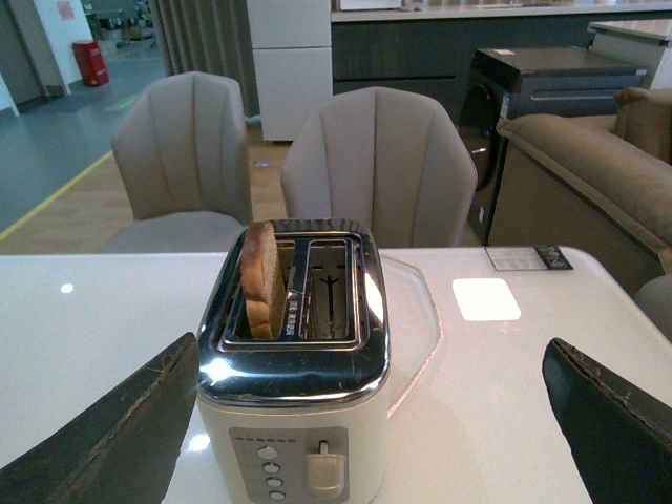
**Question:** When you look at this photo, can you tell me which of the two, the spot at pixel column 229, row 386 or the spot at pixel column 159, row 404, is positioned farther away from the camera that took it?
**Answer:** That would be the spot at pixel column 229, row 386.

